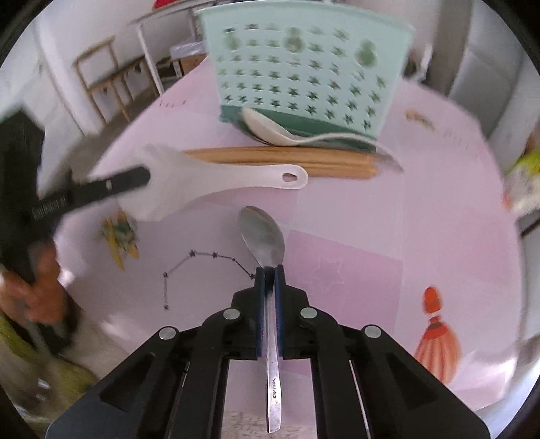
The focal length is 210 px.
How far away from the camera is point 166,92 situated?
0.981 ft

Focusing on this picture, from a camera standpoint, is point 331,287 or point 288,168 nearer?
point 331,287

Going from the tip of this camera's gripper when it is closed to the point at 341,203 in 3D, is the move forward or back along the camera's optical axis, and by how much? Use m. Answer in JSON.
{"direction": "forward", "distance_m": 0.038}

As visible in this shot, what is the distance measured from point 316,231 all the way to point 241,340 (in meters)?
0.106

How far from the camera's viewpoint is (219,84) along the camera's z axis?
0.585 ft

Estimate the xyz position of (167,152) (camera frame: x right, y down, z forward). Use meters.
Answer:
(-0.089, -0.063, 0.159)

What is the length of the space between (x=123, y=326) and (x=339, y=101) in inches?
10.39

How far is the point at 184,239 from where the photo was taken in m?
0.157

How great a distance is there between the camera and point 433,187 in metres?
0.172

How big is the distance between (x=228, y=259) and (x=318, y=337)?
0.316 ft

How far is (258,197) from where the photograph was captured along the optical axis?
0.567 ft

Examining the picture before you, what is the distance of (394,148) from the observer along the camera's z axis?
199 mm

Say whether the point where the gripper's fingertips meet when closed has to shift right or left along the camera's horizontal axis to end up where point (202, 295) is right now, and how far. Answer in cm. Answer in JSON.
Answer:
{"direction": "left", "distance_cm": 4.8}

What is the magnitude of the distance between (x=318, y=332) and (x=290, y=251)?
8.3cm

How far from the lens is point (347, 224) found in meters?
0.157

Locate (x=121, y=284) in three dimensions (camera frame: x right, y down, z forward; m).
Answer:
(-0.126, 0.052, 0.139)

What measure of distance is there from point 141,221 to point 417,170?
29.2 cm

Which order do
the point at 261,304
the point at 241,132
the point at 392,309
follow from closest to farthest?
the point at 261,304, the point at 392,309, the point at 241,132

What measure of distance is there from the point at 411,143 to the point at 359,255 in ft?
0.590

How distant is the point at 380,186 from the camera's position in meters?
0.174

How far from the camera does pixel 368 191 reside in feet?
0.565

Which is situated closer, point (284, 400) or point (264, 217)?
point (284, 400)

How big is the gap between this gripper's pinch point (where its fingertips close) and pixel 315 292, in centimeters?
3.3

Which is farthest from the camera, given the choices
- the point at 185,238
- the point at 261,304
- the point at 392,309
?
the point at 185,238

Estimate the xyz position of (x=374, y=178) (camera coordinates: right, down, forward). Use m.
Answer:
(0.103, -0.044, 0.179)

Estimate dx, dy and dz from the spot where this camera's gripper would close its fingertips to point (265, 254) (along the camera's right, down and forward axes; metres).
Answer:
(-0.003, -0.016, 0.010)
